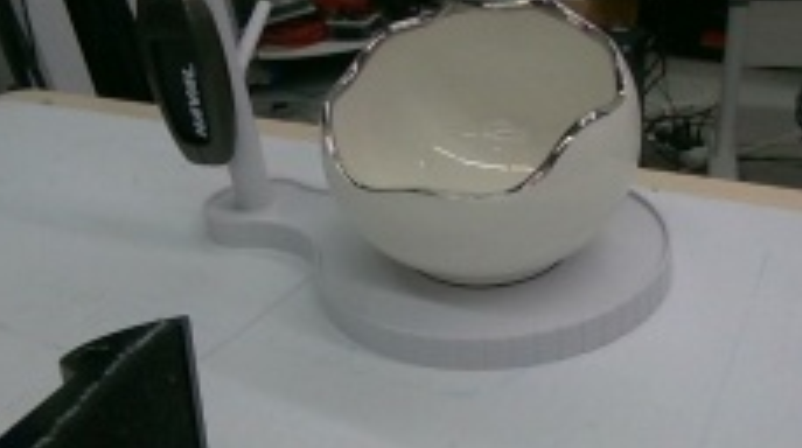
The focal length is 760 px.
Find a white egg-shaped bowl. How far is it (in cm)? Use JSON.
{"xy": [481, 106], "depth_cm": 36.6}
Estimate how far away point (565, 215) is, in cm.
29.2
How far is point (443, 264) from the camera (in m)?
0.30
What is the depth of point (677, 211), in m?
0.41
